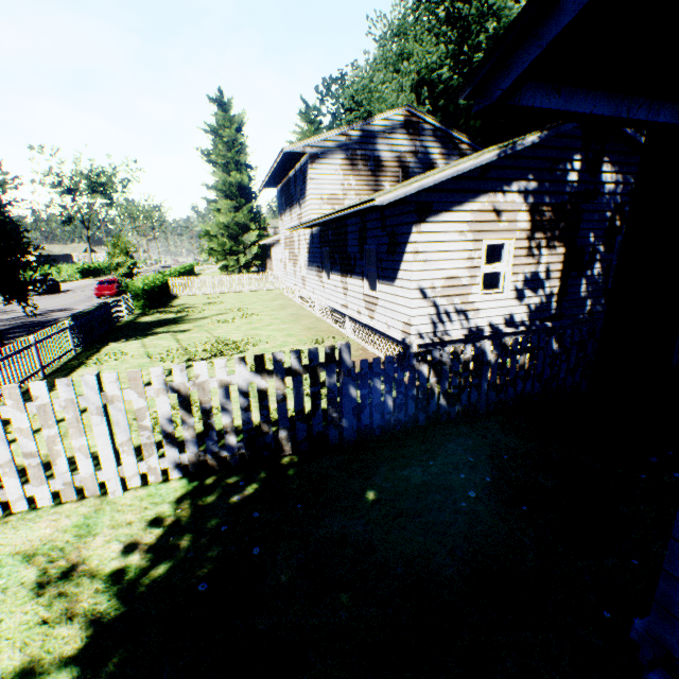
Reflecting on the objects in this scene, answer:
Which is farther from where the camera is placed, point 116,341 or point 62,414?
point 116,341

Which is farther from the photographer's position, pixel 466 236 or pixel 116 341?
pixel 116 341

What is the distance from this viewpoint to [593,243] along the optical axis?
1023 centimetres

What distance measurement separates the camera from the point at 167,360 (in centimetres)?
1174

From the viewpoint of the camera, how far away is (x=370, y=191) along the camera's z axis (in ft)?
58.4

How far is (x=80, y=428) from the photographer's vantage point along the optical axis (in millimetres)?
4777

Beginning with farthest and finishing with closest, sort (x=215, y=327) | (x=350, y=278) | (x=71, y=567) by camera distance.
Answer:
1. (x=215, y=327)
2. (x=350, y=278)
3. (x=71, y=567)

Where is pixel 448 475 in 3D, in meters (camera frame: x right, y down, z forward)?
(1.72, 2.16, 5.37)

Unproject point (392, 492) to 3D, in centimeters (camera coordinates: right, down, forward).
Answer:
(78, 228, 504)

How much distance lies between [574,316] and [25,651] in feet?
43.6

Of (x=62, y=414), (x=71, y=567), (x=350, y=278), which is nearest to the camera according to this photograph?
(x=71, y=567)

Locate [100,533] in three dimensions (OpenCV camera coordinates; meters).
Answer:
(-3.16, 2.56, 4.48)

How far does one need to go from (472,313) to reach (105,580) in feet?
29.9

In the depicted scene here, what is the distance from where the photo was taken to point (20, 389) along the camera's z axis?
446cm

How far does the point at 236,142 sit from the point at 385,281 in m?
41.4

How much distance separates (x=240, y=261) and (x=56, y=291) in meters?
20.2

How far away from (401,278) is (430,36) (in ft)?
109

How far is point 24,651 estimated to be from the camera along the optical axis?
316 centimetres

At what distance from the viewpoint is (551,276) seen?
1000 centimetres

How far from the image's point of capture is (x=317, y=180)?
16.8 m

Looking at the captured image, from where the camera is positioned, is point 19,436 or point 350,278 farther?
point 350,278

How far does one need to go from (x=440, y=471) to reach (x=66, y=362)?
511 inches

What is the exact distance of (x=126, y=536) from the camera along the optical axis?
4.42 metres
